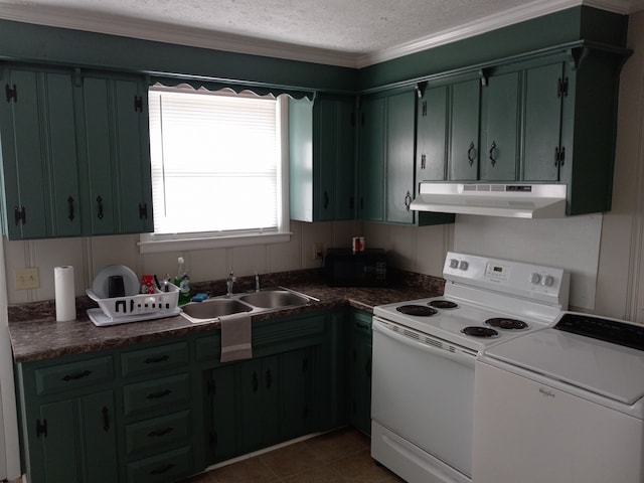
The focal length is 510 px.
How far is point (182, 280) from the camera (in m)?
3.09
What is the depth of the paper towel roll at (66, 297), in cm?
266.4
